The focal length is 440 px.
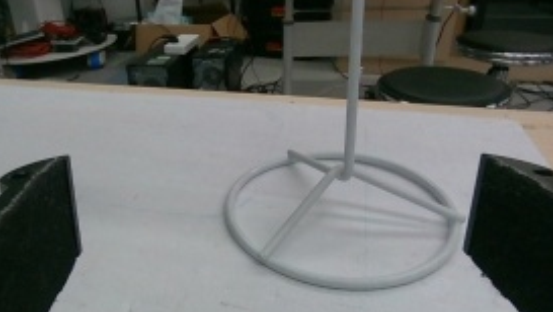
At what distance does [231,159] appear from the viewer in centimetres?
33.6

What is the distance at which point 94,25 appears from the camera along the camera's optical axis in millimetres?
2997

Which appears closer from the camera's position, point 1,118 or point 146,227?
point 146,227

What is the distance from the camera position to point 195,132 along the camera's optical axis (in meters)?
0.38

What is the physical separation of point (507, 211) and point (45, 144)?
35.4 cm

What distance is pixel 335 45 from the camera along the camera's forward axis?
6.334ft

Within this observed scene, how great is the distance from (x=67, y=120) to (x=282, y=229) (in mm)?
264

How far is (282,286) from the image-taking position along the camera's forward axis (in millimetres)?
220

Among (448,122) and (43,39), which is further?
(43,39)

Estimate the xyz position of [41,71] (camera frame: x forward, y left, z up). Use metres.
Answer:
(2.622, 1.484, 0.534)

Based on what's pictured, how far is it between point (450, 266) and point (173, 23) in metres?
2.61

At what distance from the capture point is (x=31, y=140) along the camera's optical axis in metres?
0.36

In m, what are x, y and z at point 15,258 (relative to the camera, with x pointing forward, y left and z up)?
(0.065, 0.041, -0.016)

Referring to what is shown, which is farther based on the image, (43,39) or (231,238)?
(43,39)

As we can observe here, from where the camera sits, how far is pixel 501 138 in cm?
37.3

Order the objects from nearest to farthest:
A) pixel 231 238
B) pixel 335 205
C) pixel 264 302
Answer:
pixel 264 302
pixel 231 238
pixel 335 205

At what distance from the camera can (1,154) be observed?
1.093 ft

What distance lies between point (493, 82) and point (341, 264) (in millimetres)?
1097

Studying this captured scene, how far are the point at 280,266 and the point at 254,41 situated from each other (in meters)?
2.75

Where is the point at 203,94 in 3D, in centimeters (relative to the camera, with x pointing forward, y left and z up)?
(45.9, 7.8, 6.5)

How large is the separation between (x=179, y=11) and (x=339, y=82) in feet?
3.49

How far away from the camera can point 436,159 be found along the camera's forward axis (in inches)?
13.42

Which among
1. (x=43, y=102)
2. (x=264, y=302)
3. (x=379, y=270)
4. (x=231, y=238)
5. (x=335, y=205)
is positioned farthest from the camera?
(x=43, y=102)
